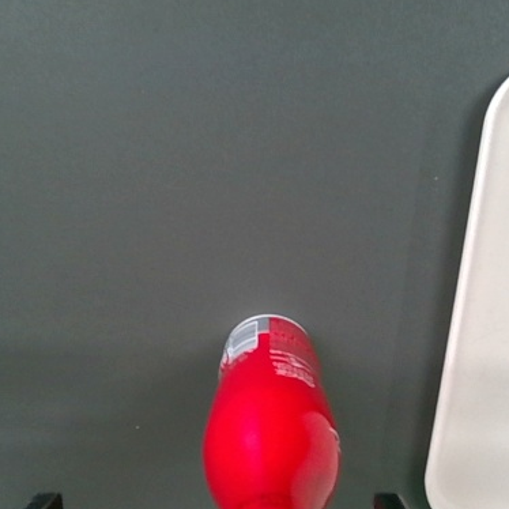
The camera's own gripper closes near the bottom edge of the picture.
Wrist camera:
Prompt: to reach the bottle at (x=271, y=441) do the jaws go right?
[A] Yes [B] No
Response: [A]

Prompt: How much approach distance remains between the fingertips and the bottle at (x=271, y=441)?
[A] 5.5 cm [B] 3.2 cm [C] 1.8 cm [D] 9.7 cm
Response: [C]

